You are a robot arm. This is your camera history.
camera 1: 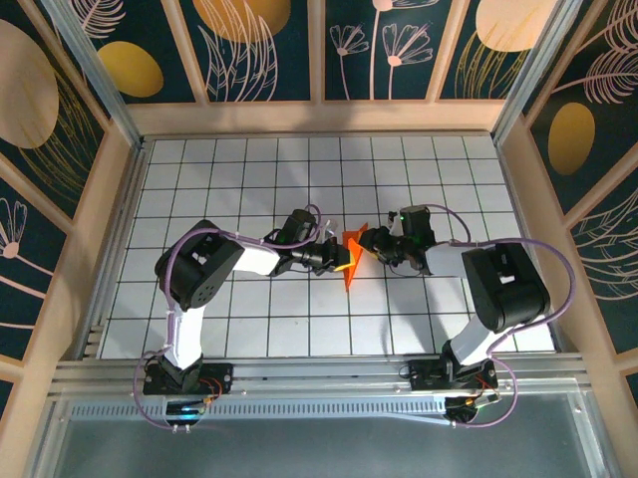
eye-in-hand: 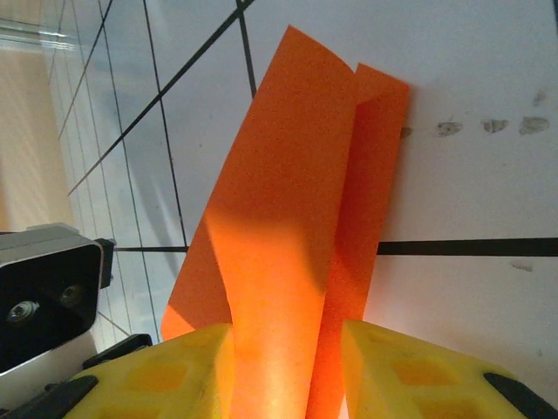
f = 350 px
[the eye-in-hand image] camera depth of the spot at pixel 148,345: 19 centimetres.
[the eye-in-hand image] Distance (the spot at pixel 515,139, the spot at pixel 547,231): 2 centimetres.
